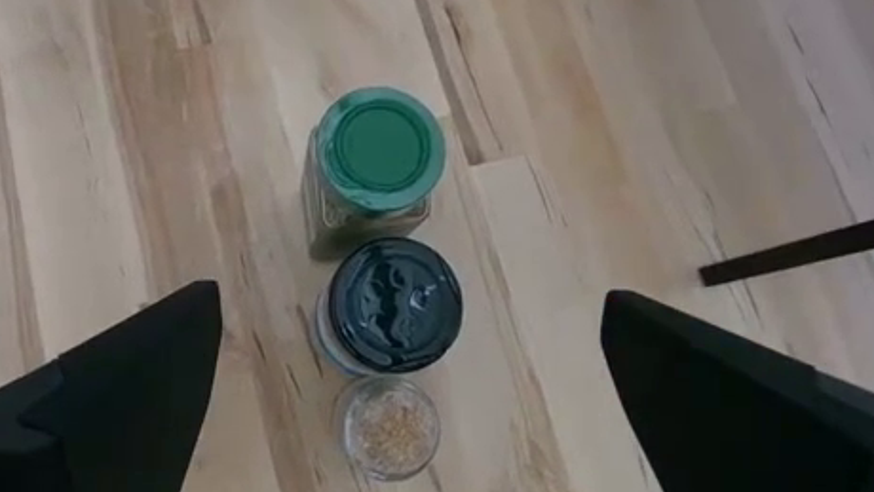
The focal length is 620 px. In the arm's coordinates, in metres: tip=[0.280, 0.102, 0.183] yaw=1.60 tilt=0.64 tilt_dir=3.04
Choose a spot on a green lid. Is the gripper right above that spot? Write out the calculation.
Green lid: at (382, 149)
Where the gripper would land: (364, 341)
Gap right in the image ≈ 0.006 m
Gap up in the image ≈ 0.064 m
Image right, in the arm's axes = (cos(yaw), sin(yaw)) = (cos(1.60), sin(1.60)) = (-0.029, 1.000)
Image up, in the arm's axes = (-sin(yaw), cos(yaw)) = (-1.000, -0.029)
Move = gap right × image right + gap up × image up = 0.006 × (-0.029, 1.000) + 0.064 × (-1.000, -0.029) = (-0.064, 0.004) m
Goal = tip + move = (0.280, 0.102) + (-0.064, 0.004) = (0.216, 0.106) m
Length of the move = √((-0.064)² + 0.004²) = 0.064 m
Lined up (within 0.02 m)? 0.064 ≥ 0.02, so no
